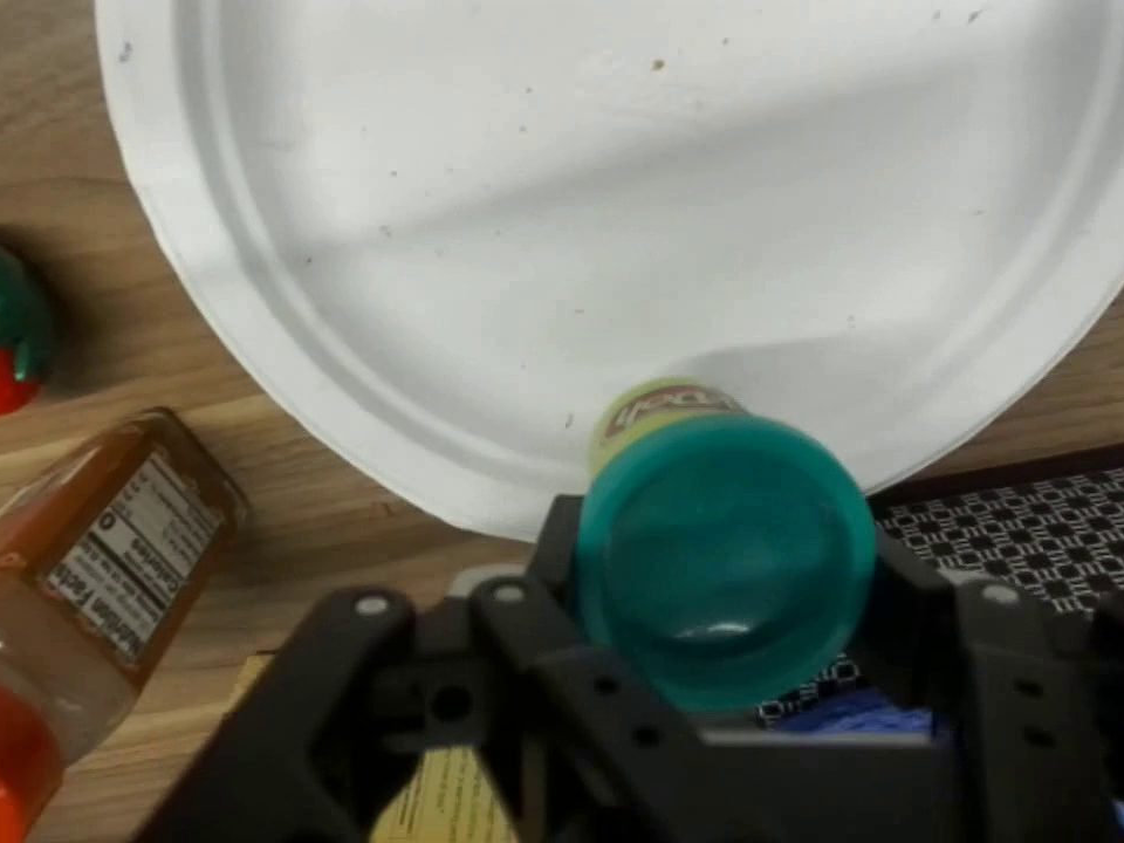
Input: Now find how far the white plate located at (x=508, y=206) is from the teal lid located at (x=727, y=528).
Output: That's roughly 9.5 cm.
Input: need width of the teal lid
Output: About 5.0 cm across.
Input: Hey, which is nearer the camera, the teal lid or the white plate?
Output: The teal lid.
